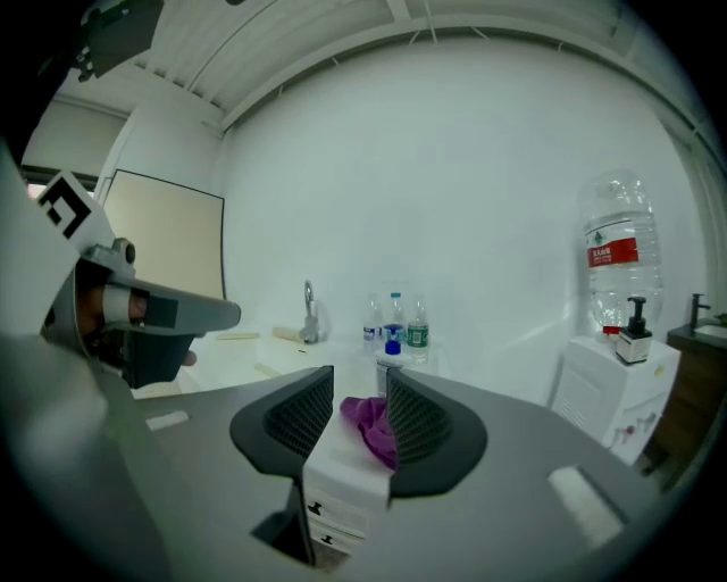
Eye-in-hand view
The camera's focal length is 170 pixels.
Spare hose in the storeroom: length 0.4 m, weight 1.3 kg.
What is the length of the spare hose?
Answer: The spare hose is 0.4 m long.
Is pixel <227, 346> in front of pixel <504, 312>, as seen from the camera? Return JSON.
Answer: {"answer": false}
Is it the case that pixel <507, 388> is closer to the camera than pixel <383, 363>? Return JSON.
Answer: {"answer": false}
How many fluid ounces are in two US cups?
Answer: 16 fluid ounces
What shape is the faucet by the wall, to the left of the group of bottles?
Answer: It rises upright and curves over in a hook at the top.
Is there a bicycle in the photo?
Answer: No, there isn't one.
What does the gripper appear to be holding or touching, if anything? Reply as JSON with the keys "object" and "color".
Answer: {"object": "cloth", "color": "purple"}
